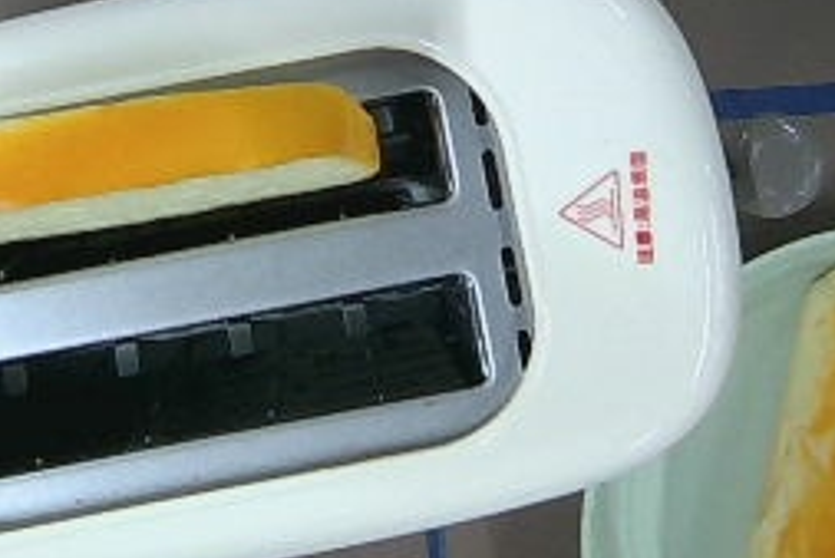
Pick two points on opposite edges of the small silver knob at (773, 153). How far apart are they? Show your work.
Physical size: about 2.4 cm
Opposite edges: (766, 116), (786, 216)
Size in the image = sqrt((786 - 766)^2 + (216 - 116)^2) = 102 px
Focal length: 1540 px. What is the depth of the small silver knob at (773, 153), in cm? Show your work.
Distance = focal length * physical size / size in the image = 1540 * 2.4 / 102 = 36.2 cm
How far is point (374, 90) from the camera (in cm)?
34.1
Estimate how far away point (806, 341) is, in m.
0.488
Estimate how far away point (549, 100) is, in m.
0.337
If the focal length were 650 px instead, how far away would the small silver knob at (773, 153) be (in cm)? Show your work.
Distance = focal length * physical size / size in the image = 650 * 2.4 / 102 = 15.3 cm
